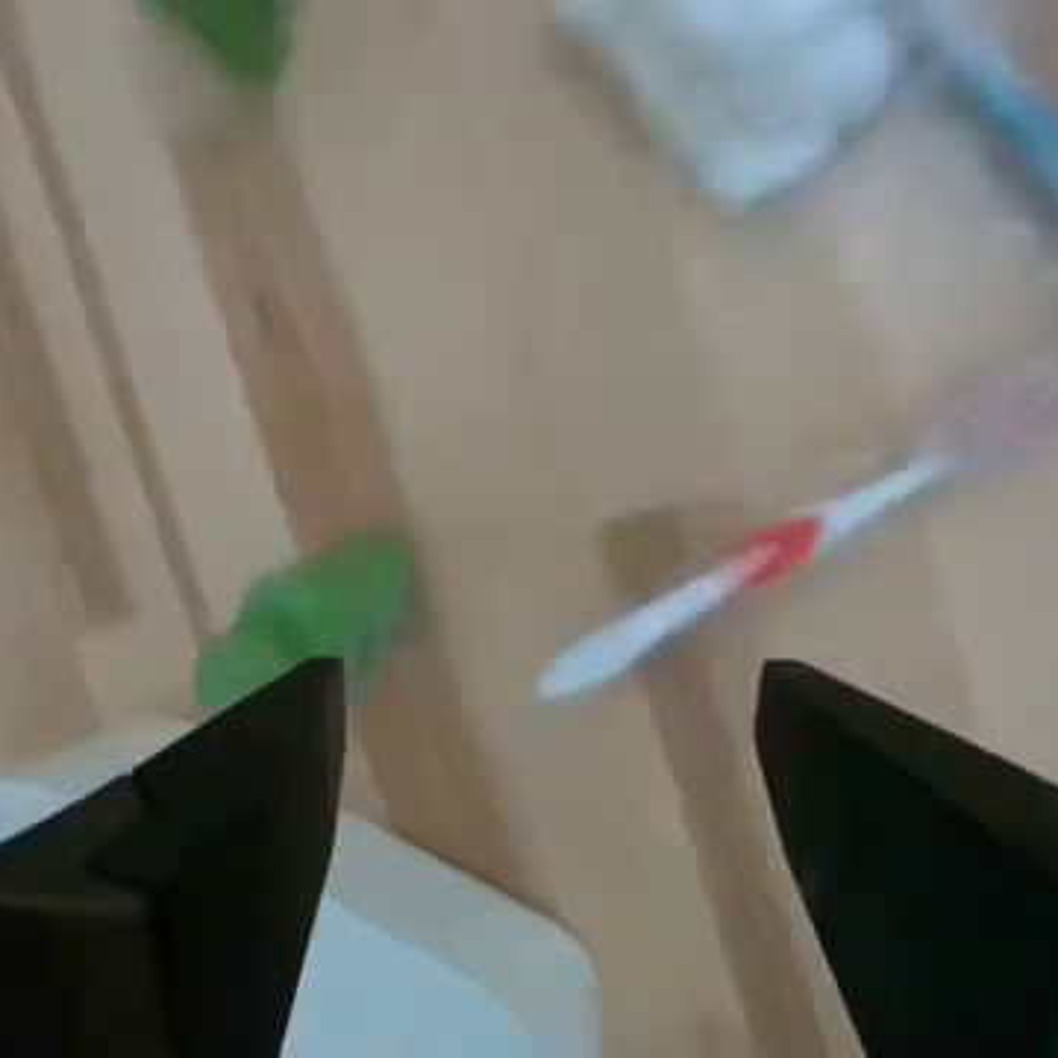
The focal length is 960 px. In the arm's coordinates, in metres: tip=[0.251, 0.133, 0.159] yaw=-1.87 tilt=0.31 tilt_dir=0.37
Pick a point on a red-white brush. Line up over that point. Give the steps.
Red-white brush: at (1012, 412)
Spot straight below the gripper: (614, 532)
Gap right in the picture ≈ 0.103 m
Gap up in the picture ≈ 0.035 m
Picture right, in the arm's axes = (cos(yaw), sin(yaw)) = (cos(-1.87), sin(-1.87)) = (-0.295, -0.956)
Picture up, in the arm's axes = (-sin(yaw), cos(yaw)) = (0.956, -0.295)
Move = gap right × picture right + gap up × picture up = 0.103 × (-0.295, -0.956) + 0.035 × (0.956, -0.295) = (0.003, -0.109) m
New position = tip + move = (0.251, 0.133) + (0.003, -0.109) = (0.254, 0.024) m
Length of the move = √(0.003² + (-0.109)²) = 0.109 m
Lined up before the move (within 0.02 m)? 0.109 ≥ 0.02, so no
